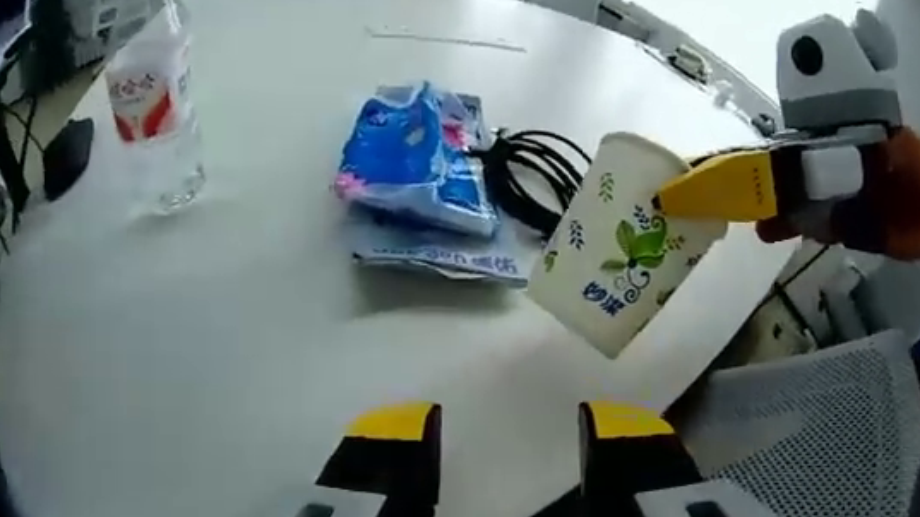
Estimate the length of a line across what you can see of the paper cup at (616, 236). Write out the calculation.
Actual span ~ 5.7 cm
Opposite edges: (572, 202), (677, 285)
Apparent span = sqrt((677 - 572)**2 + (285 - 202)**2) = 134 px
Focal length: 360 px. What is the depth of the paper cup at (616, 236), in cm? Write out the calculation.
Distance = focal length * actual span / apparent span = 360 * 5.7 / 134 = 15.3 cm
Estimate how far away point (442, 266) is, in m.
0.193
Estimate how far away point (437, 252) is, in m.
0.201
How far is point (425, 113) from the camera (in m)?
0.252
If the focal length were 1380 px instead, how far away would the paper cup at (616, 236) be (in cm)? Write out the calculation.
Distance = focal length * actual span / apparent span = 1380 * 5.7 / 134 = 58.7 cm
